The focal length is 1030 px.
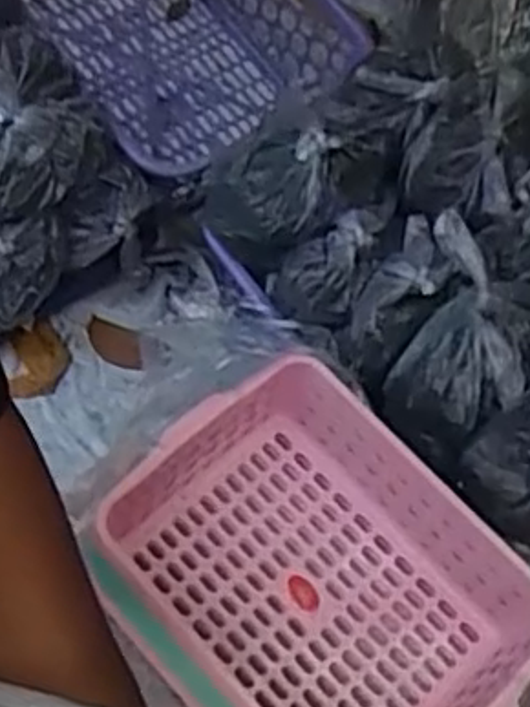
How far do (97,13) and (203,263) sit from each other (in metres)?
0.35

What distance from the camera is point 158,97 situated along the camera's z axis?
1186mm

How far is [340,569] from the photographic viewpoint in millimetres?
857

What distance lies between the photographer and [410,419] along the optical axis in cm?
87.6

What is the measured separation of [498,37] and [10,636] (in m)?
0.86

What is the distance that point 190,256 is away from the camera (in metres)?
1.10

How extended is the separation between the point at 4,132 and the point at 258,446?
0.37 m

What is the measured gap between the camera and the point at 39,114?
36.90 inches

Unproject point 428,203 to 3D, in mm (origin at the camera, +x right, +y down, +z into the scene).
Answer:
(144, -133, 934)

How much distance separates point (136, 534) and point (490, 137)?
1.554 ft

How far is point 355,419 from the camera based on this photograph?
0.84 m

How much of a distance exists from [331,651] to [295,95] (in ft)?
1.57

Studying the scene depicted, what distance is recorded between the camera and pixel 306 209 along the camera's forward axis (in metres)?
0.91

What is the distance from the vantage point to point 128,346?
3.416 feet

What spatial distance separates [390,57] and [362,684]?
55.4 cm

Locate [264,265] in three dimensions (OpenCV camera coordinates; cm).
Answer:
(-0.2, -8.0, 94.1)

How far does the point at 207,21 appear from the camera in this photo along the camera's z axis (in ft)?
4.02

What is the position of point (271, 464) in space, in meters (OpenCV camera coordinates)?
(0.004, 0.095, 0.884)
